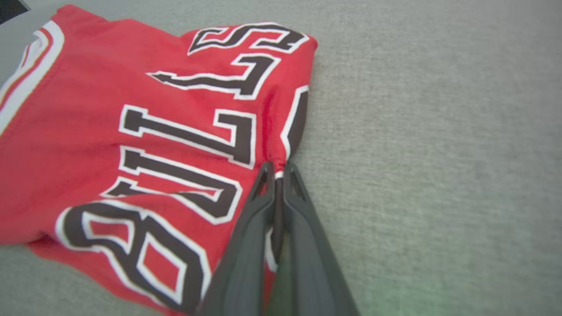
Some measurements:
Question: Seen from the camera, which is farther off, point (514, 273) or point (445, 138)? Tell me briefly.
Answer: Of point (514, 273) and point (445, 138), the one with the larger depth is point (445, 138).

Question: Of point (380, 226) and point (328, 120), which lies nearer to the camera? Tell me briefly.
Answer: Comparing how far point (380, 226) and point (328, 120) are from the camera, the nearer is point (380, 226).

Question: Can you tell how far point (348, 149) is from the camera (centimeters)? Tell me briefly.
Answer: The estimated depth of point (348, 149) from the camera is 10 cm.

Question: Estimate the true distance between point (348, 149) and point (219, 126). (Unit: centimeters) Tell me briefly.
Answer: The real-world distance between point (348, 149) and point (219, 126) is approximately 6 cm.

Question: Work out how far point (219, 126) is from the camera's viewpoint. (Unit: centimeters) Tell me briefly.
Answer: The distance between the lens and point (219, 126) is 9 cm.

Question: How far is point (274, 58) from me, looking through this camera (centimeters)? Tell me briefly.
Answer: The camera is separated from point (274, 58) by 10 cm.

